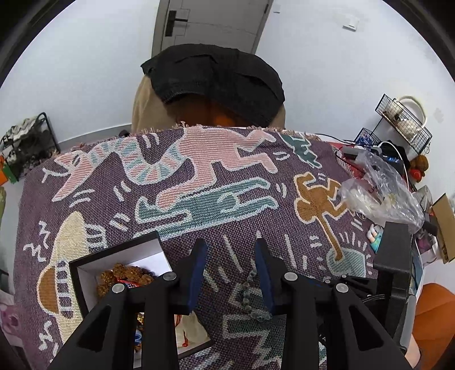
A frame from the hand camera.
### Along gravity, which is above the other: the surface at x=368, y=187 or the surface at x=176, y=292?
the surface at x=176, y=292

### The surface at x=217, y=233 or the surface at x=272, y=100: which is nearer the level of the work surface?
the surface at x=217, y=233

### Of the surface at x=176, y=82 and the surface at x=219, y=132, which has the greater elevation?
the surface at x=176, y=82

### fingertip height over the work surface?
about 88mm

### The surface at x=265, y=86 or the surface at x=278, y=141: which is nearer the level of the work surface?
the surface at x=278, y=141

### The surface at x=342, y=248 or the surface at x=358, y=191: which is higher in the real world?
the surface at x=358, y=191

